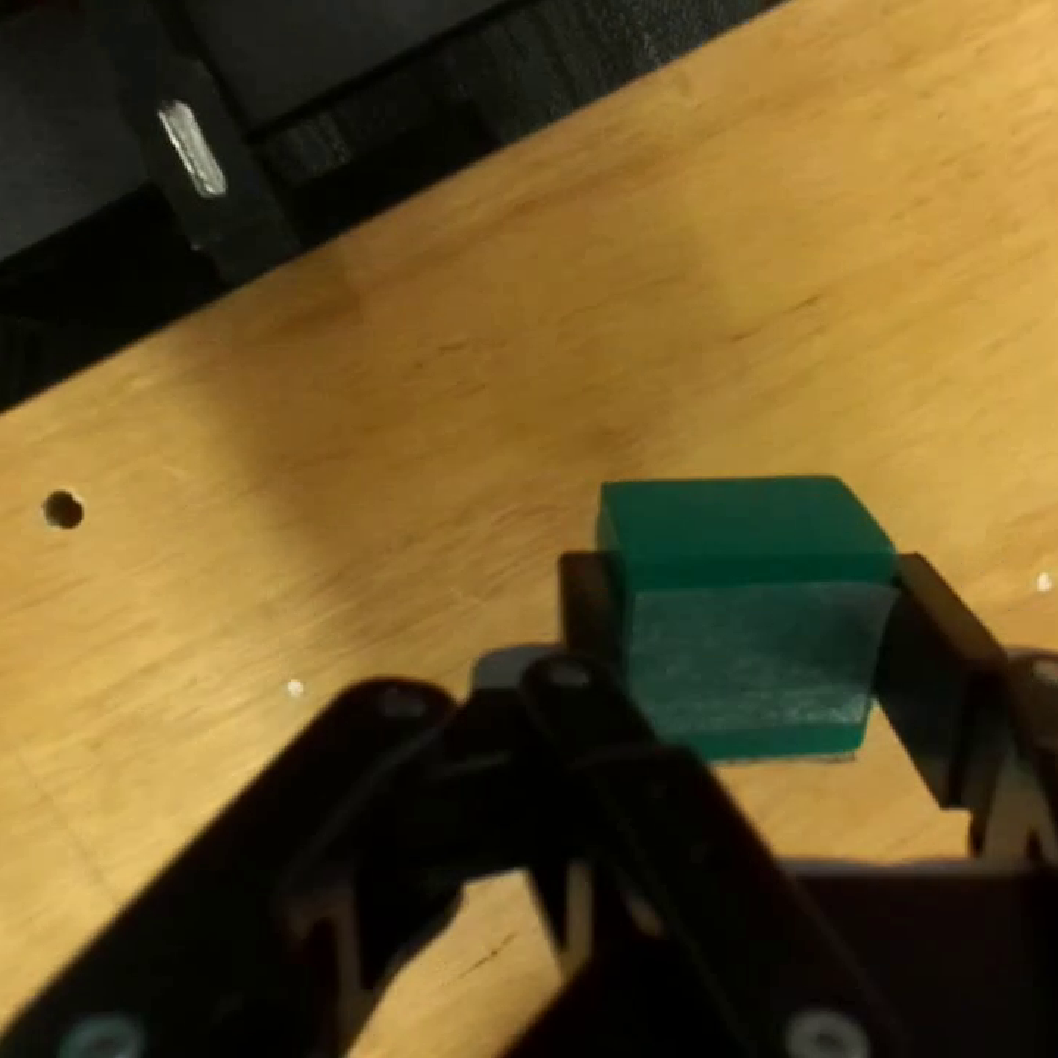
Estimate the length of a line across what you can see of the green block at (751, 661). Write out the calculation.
Real span ≈ 4.6 cm
Endpoints: (746, 479), (755, 760)
Span in the image = sqrt((755 - 746)^2 + (760 - 479)^2) = 281 px
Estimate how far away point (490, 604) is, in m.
0.27
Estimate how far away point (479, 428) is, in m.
0.26
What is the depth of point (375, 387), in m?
0.26
